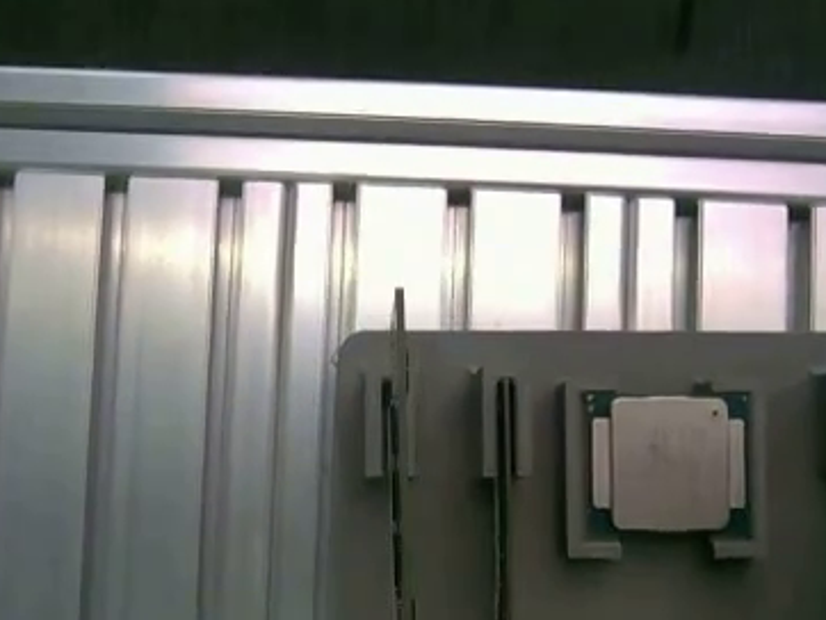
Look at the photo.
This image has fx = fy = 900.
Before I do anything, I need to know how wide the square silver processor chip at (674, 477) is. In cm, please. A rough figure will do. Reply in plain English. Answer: About 4 centimeters, judging by the image.
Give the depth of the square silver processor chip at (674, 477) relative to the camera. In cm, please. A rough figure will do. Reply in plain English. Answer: About 29 centimeters from the camera.
